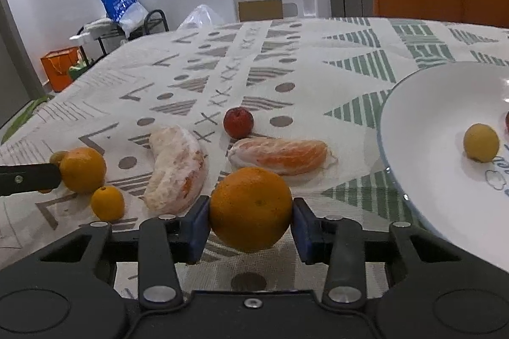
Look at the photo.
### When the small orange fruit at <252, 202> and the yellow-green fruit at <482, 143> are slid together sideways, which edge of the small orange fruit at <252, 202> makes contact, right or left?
right

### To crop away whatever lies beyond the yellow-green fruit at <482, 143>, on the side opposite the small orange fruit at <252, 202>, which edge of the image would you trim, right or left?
right

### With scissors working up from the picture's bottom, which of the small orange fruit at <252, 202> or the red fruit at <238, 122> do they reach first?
the small orange fruit

